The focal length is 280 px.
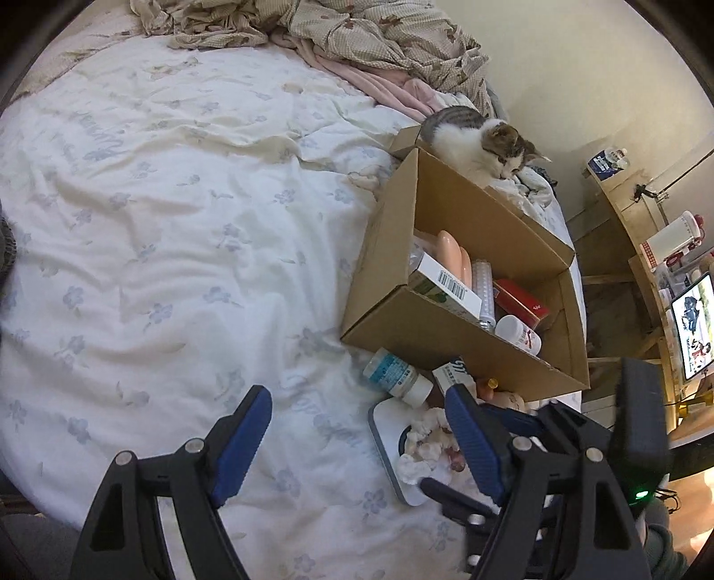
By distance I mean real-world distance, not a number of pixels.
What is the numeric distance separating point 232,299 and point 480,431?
191mm

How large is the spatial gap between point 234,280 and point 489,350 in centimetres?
21.0

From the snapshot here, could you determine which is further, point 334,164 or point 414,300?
point 334,164

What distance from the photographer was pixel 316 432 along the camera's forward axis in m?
0.186

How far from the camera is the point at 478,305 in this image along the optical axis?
24.2 cm

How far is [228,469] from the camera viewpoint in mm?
66

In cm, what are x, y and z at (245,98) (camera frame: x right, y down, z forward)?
(-16.1, -29.7, 29.4)

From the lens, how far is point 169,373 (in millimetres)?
160

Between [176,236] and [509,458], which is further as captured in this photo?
[176,236]

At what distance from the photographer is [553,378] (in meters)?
0.208

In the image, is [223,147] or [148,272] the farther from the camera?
[223,147]

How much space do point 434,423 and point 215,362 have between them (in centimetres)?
19.3

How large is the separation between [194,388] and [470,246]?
13.42 inches

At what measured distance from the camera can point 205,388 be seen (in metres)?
0.167

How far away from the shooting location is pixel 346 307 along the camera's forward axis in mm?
237

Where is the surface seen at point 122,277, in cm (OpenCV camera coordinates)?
(-19.9, -2.1, 16.9)

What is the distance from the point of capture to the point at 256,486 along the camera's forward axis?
5.92 inches

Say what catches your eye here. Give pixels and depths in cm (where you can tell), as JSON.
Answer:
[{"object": "lit screen", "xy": [691, 330]}, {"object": "white carton", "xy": [446, 285], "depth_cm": 23.7}, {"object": "white flowered quilt", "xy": [156, 222], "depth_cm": 19.5}, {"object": "cat", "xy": [482, 142]}, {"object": "open cardboard box", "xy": [383, 277], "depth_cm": 18.9}, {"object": "teal-labelled bottle", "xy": [395, 377], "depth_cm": 21.9}]
